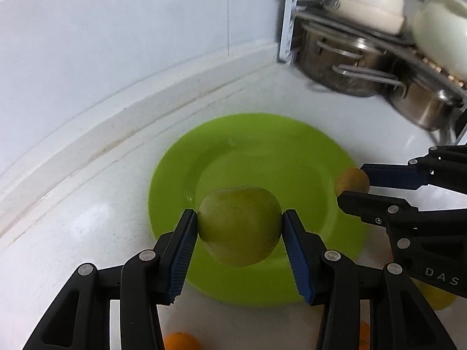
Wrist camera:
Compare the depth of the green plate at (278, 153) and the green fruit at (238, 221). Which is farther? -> the green plate
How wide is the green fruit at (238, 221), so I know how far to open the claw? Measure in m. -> About 0.044m across.
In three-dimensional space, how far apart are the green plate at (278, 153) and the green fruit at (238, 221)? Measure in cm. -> Straight line: 16.0cm.
